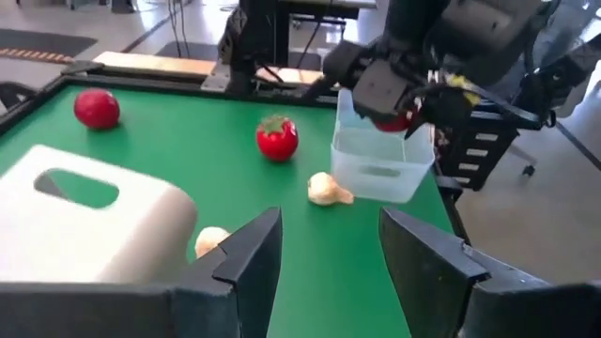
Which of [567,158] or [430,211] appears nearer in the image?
[430,211]

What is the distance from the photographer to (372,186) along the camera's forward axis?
1.445 feet

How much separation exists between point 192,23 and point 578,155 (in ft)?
12.167

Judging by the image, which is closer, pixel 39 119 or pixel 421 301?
pixel 421 301

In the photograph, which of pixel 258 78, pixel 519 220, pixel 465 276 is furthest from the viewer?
pixel 519 220

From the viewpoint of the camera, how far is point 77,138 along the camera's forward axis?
1.697 feet

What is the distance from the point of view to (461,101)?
327mm

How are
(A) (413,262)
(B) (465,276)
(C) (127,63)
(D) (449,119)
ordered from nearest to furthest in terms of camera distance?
1. (B) (465,276)
2. (A) (413,262)
3. (D) (449,119)
4. (C) (127,63)

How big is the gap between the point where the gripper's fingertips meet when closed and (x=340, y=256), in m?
0.288

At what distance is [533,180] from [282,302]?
199.6 cm

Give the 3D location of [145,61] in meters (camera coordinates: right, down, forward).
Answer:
(-0.392, -0.275, 0.749)

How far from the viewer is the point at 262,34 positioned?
55.8cm

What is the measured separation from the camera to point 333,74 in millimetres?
393

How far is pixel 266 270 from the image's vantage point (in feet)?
0.259

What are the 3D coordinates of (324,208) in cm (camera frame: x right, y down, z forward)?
(3.1, 5.3, 43.8)

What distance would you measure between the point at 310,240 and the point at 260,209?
8.5 cm

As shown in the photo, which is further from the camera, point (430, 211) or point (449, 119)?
point (430, 211)

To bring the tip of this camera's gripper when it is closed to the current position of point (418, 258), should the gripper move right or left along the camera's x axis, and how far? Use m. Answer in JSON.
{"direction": "right", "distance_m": 0.020}

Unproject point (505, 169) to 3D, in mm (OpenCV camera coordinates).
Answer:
(1233, -16, 1835)

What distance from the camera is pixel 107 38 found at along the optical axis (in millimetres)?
3060

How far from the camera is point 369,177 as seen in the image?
0.428 meters

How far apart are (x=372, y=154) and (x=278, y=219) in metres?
0.464

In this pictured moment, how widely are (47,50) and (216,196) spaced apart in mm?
3434

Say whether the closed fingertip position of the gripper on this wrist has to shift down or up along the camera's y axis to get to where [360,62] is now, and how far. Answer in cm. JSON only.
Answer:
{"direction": "up", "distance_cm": 15.7}

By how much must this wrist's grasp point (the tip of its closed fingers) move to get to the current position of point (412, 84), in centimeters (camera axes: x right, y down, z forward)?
(10.4, -10.9, 20.5)

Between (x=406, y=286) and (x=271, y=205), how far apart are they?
357mm

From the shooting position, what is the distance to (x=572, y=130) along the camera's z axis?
2222 millimetres
